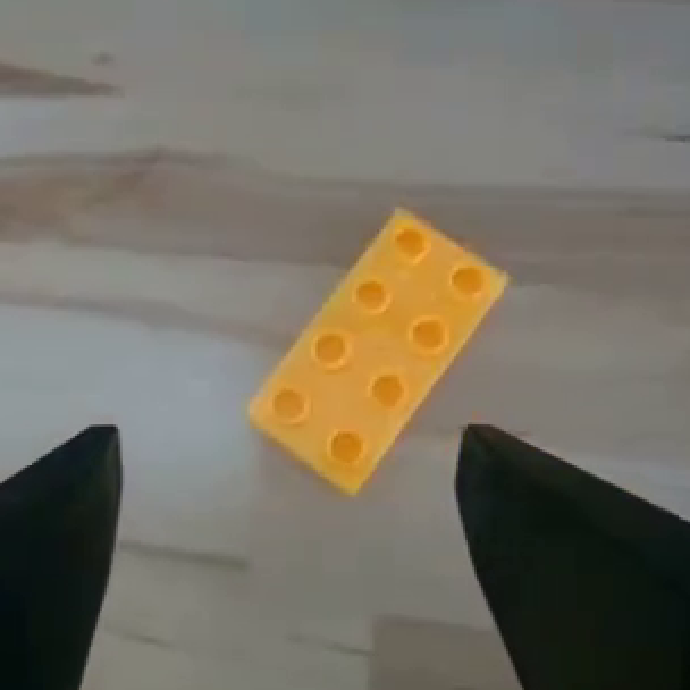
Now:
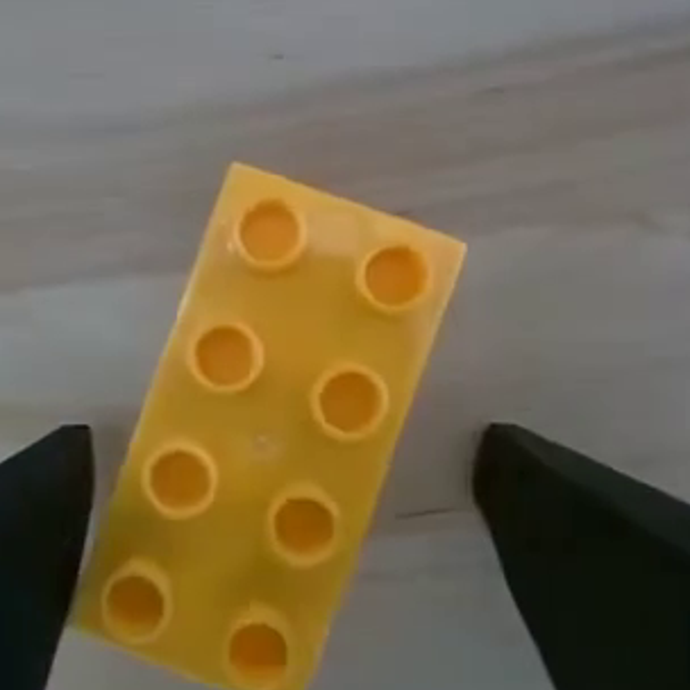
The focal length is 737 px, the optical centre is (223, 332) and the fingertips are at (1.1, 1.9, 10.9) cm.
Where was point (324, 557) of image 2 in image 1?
[393, 408]
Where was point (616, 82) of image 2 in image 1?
[614, 220]
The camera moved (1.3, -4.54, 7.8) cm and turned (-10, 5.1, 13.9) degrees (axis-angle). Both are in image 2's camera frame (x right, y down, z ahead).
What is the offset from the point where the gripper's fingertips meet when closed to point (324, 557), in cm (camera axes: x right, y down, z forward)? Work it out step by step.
In image 1: (393, 408)
Lens distortion: small
Without the rotation = (393, 408) rotated by (10, -5.1, -13.9) degrees = (323, 245)
Parallax in y = 245 - 557 = -312 px
Pixels from centre = 245 - 332 = -87 px
Depth = (focal length * move down - pixels from centre * move ahead) / parallax = (737 * (-4.54) - (-87) * 7.8) / (-312) = (-3345.98 - (-678.6)) / (-312) = -2667.38 / (-312) = 8.5 cm
Right of the camera = (x - centre x) * depth / focal length = (324 - 223) * 8.5 / 737 = 1.2 cm
Down from the camera = (y - centre y) * depth / focal length = (557 - 332) * 8.5 / 737 = 2.6 cm
From the fingertips = (right, down, depth) - fingertips = (1.2, 2.6, 8.5) - (1.1, 1.9, 10.9) = (0.1, 0.7, -2.4) cm
Is that point where the fingertips would close? yes
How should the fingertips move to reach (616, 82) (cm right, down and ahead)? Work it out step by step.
In image 1: (614, 220)
Lens distortion: small
Without the rotation = (614, 220) rotated by (10, -5.1, -13.9) degrees = (498, 6)
Parallax in x = 498 - 616 = -118 px
Pixels from centre = 498 - 223 = 275 px
Depth = (focal length * move right - pixels from centre * move ahead) / parallax = (737 * 1.3 - 275 * 7.8) / (-118) = (958.1 - 2145) / (-118) = -1186.9 / (-118) = 10.1 cm
Right of the camera = (x - centre x) * depth / focal length = (616 - 223) * 10.1 / 737 = 5.4 cm
Down from the camera = (y - centre y) * depth / focal length = (82 - 332) * 10.1 / 737 = -3.4 cm
From the fingertips = (right, down, depth) - fingertips = (5.4, -3.4, 10.1) - (1.1, 1.9, 10.9) = (4.3, -5.3, -0.8) cm
Is that point where the fingertips would close? no
